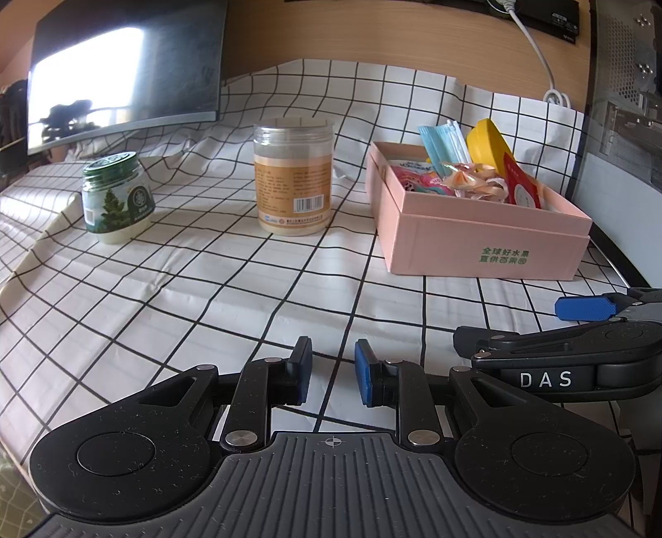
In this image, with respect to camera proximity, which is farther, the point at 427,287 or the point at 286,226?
the point at 286,226

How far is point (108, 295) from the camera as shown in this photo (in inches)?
7.84

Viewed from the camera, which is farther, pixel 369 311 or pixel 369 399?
pixel 369 311

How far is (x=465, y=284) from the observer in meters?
0.235

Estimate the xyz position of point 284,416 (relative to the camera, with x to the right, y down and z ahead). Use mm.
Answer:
(-22, 72, 137)

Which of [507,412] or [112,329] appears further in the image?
[112,329]

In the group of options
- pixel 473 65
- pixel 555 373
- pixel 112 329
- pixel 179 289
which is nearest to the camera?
pixel 555 373

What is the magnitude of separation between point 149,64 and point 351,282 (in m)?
0.463

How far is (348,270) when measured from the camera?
0.247 metres

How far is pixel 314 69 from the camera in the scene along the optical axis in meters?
0.418

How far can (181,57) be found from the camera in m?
0.334

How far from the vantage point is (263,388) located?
0.079m

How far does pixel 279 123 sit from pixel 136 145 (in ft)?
1.474

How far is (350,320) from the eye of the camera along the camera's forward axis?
0.649 feet

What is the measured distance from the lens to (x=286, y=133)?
0.235 m

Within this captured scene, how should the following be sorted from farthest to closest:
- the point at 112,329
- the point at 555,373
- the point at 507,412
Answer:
the point at 112,329 → the point at 555,373 → the point at 507,412

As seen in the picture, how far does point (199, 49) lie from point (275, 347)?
16.30 inches

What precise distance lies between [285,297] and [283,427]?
0.326 ft

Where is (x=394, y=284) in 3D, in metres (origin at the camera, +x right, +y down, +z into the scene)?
(0.050, 0.012, 0.232)

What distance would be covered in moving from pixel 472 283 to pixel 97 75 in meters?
0.687

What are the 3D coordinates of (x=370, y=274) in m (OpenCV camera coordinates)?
(0.033, 0.004, 0.243)

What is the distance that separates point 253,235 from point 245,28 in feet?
1.328

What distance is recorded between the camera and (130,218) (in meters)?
0.259
